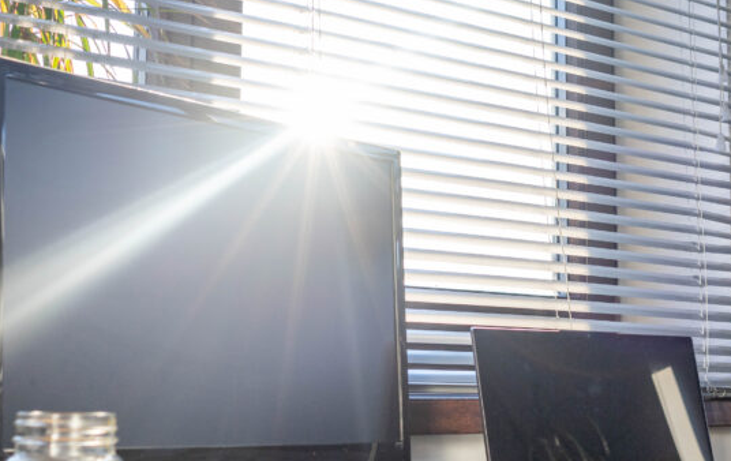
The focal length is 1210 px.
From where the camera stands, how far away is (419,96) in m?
1.74

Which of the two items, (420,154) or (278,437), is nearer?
(278,437)

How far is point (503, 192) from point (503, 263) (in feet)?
0.63

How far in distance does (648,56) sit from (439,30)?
40 centimetres

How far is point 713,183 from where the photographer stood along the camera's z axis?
207 cm

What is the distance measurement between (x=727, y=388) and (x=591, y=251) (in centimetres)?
36

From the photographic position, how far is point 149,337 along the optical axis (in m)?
1.19

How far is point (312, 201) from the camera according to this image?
4.46ft

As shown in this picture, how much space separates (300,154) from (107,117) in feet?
0.80

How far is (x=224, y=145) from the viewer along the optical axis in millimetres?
1285

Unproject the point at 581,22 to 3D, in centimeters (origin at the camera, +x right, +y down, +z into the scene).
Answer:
(37, -35, 203)

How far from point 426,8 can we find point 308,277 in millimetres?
731

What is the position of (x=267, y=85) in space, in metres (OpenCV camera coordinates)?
(-0.13, -0.19, 1.60)

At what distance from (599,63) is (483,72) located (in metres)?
0.22

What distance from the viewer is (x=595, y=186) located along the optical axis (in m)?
2.04

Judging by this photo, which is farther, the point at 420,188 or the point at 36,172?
the point at 420,188

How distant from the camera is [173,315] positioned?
1.21 m

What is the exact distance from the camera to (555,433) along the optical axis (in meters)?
1.54

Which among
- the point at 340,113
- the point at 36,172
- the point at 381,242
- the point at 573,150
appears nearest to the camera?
the point at 36,172

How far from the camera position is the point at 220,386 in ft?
4.06

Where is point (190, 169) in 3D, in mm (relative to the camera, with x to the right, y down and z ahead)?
(-178, -62, 1252)

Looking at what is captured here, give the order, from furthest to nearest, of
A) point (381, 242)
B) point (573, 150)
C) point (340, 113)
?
point (573, 150) → point (340, 113) → point (381, 242)
